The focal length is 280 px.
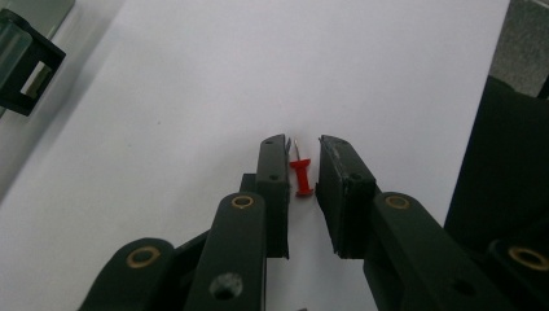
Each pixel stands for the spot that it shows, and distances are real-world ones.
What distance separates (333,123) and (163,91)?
7.1cm

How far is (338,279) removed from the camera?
4.37 inches

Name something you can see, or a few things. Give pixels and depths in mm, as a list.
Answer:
- box (26, 65): 91 mm
- small red push pin (301, 176): 101 mm

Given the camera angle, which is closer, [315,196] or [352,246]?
[352,246]

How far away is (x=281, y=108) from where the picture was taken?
4.66 inches

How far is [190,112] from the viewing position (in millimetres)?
114

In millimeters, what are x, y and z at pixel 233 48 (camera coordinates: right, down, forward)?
(-17, -46, 120)

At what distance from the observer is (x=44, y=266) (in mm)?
99

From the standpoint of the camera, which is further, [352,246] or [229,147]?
[229,147]

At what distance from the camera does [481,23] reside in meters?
0.137

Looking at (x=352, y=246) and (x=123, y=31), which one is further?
(x=123, y=31)

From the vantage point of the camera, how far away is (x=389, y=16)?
0.430ft

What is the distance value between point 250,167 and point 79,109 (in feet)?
0.230

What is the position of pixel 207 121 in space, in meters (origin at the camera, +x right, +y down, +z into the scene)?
(-0.027, -0.014, 0.114)

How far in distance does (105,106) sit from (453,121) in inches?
5.88

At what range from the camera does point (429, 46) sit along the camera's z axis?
13.2 cm

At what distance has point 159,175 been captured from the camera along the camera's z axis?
109 millimetres

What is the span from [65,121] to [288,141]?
8.7 cm
